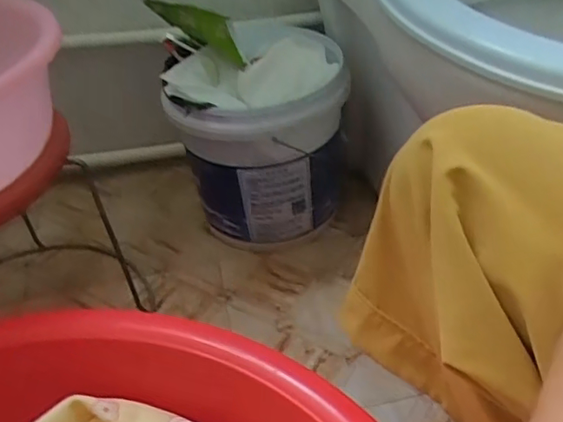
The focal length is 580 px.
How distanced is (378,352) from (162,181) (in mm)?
640

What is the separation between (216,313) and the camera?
2.673ft

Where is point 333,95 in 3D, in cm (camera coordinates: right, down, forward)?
(6.9, -15.3, 76.7)

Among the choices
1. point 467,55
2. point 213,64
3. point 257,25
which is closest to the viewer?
point 467,55

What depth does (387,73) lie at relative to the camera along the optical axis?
0.621 m

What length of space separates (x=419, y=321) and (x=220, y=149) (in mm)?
410

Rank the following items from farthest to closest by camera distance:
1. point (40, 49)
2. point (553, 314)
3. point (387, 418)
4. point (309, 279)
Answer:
point (309, 279) → point (387, 418) → point (40, 49) → point (553, 314)

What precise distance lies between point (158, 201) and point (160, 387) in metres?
0.508

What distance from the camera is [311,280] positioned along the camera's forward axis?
0.847 meters

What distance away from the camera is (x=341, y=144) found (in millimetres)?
804

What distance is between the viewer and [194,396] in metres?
0.519

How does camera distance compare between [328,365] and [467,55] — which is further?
[328,365]

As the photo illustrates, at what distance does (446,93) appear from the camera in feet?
1.836

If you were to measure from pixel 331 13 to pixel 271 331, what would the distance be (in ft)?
1.458

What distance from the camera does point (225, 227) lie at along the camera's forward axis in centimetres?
87.8

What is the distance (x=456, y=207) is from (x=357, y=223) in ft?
1.879

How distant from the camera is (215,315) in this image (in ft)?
2.665

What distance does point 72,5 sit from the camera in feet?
2.972

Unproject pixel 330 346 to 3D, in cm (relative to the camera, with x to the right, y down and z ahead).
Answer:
(6.3, 17.5, 74.6)

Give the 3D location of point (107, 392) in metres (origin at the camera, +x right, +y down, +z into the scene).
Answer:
(-0.162, 0.168, 0.537)

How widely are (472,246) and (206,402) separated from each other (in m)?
0.298

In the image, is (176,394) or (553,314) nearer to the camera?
(553,314)

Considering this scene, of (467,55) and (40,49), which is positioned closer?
(467,55)
